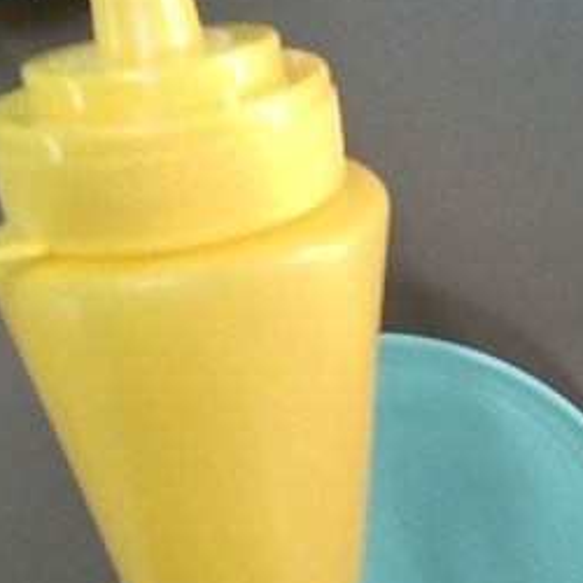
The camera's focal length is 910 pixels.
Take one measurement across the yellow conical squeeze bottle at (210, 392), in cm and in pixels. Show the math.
Actual size ≈ 3.6 cm
Edges: (40, 392), (371, 392)
Size in pixels = 371 − 40 = 331 px
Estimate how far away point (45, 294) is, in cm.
8.8
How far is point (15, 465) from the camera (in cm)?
36.5
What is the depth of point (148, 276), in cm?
8.5
